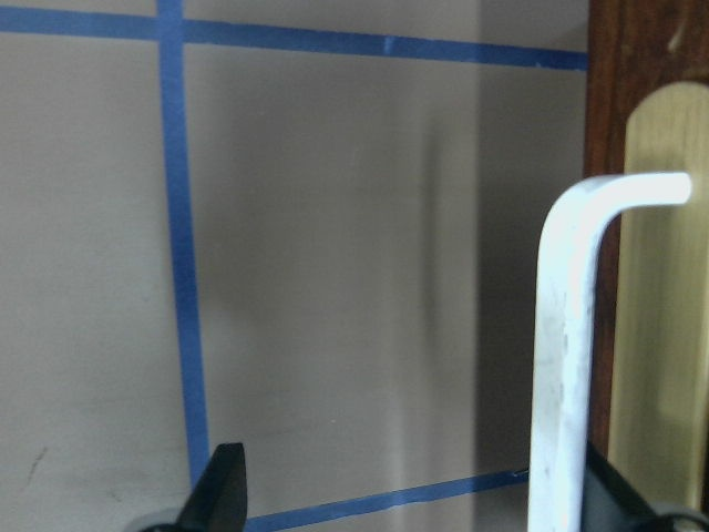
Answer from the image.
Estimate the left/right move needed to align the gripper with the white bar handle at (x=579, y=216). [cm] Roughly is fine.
Right 5cm
